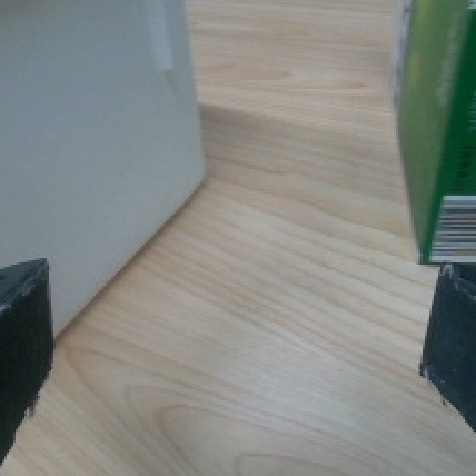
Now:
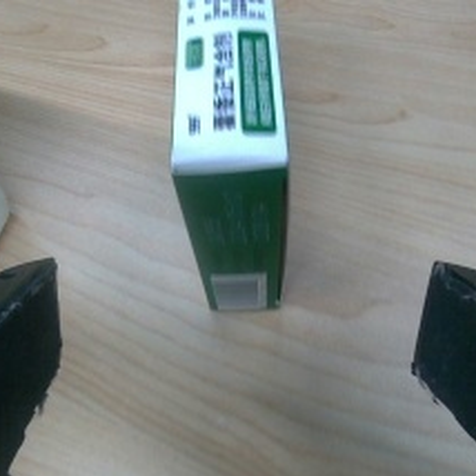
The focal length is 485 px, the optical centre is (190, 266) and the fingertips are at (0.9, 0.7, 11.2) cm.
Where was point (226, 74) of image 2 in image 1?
out of view
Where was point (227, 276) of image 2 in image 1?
[464, 198]
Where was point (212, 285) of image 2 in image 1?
[439, 214]
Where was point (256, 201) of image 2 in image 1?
out of view
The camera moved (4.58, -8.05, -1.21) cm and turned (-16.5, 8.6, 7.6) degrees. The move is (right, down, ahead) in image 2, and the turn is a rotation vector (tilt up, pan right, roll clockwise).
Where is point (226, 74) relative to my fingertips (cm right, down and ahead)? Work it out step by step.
Match in image 1: out of view, so can't triangulate
Depth by eye ≈ 12.3 cm
Right of the camera = (x − centre x) × depth / focal length = (226 − 190) × 12.3 / 485 = 0.9 cm
Down from the camera = (y − centre y) × depth / focal length = (74 − 266) × 12.3 / 485 = -4.9 cm
Offset = (right, down, depth) − fingertips = (0.9, -4.9, 12.3) − (0.9, 0.7, 11.2) = (0.0, -5.6, 1.1) cm
Would closing now pinch that exact spot? no
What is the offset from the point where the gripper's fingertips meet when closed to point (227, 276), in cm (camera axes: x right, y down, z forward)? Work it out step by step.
Match in image 1: (464, 198)
Lens distortion: small
Corrected for the turn = (464, 198) rotated by (16.5, -8.6, -7.6) degrees = (375, 23)
Parallax in y = 23 − 276 = -253 px
Pixels from centre = 23 − 266 = -243 px
Depth = (focal length × move down − pixels from centre × move ahead) / parallax = (485 × (-8.05) − (-243) × (-1.21)) / (-253) = (-3904.25 − 294.03) / (-253) = -4198.28 / (-253) = 16.6 cm
Right of the camera = (x − centre x) × depth / focal length = (227 − 190) × 16.6 / 485 = 1.3 cm
Down from the camera = (y − centre y) × depth / focal length = (276 − 266) × 16.6 / 485 = 0.3 cm
Offset = (right, down, depth) − fingertips = (1.3, 0.3, 16.6) − (0.9, 0.7, 11.2) = (0.4, -0.4, 5.4) cm
Would closing now pinch that exact spot? no
